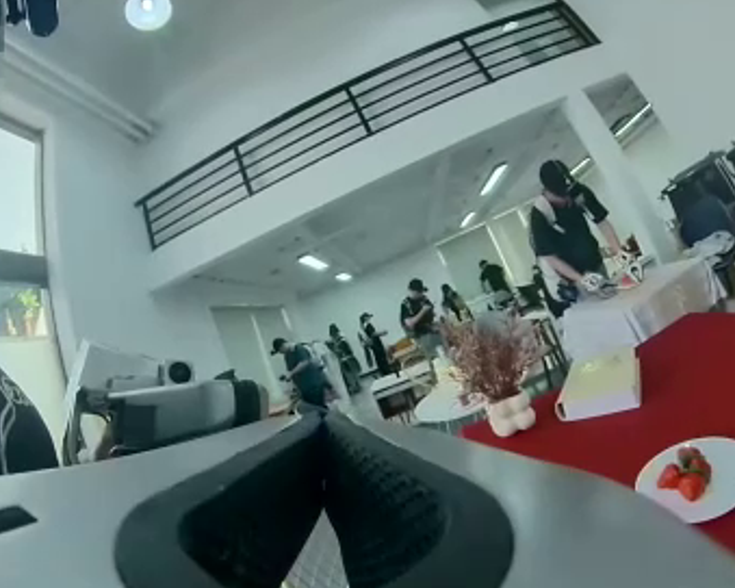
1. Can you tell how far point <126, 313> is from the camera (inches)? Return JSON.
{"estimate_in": 116.0}
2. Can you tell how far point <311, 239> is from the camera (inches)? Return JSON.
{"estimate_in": 176.1}
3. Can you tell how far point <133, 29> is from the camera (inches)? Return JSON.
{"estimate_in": 106.8}
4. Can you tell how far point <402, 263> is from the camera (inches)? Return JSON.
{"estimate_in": 229.2}
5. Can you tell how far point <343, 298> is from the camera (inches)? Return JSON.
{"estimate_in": 235.0}
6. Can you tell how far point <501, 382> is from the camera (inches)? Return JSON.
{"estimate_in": 25.1}
